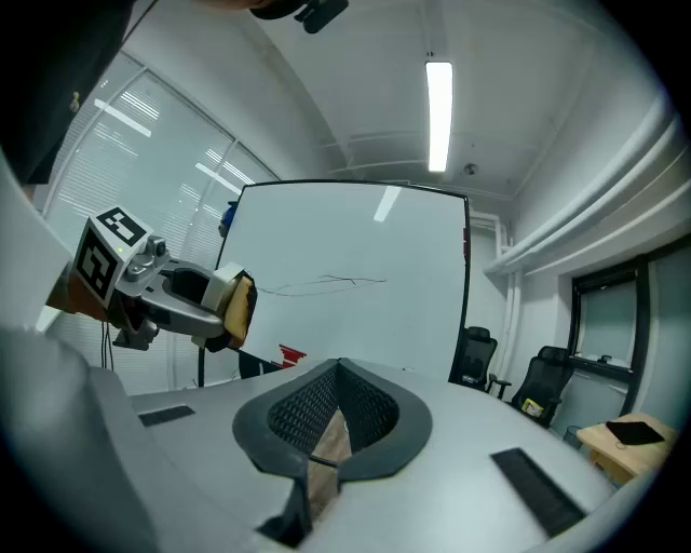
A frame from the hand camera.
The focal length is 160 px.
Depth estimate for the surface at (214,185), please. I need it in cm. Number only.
102.4
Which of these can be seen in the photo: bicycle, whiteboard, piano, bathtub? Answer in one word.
Whiteboard
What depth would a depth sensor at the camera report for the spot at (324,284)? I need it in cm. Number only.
67.1
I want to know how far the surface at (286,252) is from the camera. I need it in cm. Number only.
71.9
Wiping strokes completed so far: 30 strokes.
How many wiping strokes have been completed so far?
So far, 30 strokes have been completed.
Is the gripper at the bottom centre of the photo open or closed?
Partly open
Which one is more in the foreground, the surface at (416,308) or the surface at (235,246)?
surface at (416,308)
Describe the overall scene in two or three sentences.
A wide fisheye view shows an indoor room with white walls, exposed pipes and a long ceiling light. A grey gripper with dark jaws fills the bottom of the view, and another gripper with black-and-white square markers is on the left, holding something by a large board. Black office chairs and a small wooden table are on the right.
